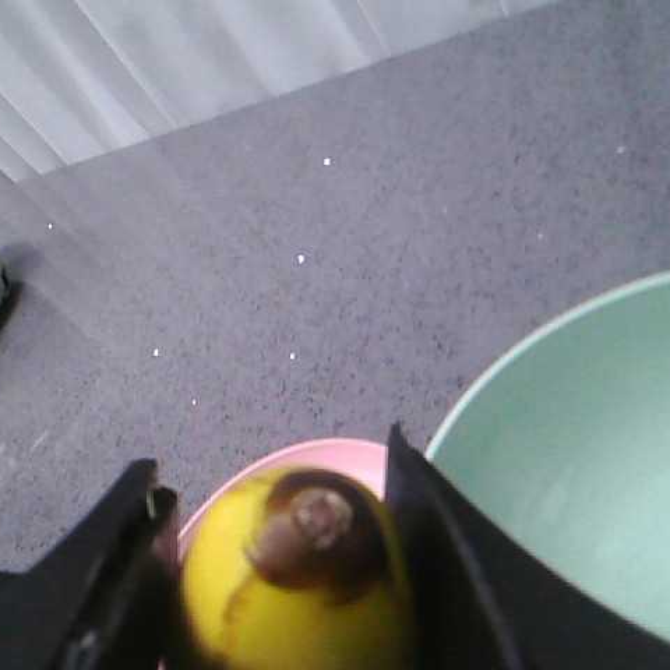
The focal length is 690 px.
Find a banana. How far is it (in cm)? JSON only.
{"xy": [293, 575], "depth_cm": 7.9}
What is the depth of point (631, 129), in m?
0.43
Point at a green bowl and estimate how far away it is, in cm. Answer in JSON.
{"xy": [579, 443], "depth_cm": 26.6}
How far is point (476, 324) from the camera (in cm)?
40.4
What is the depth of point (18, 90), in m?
0.95
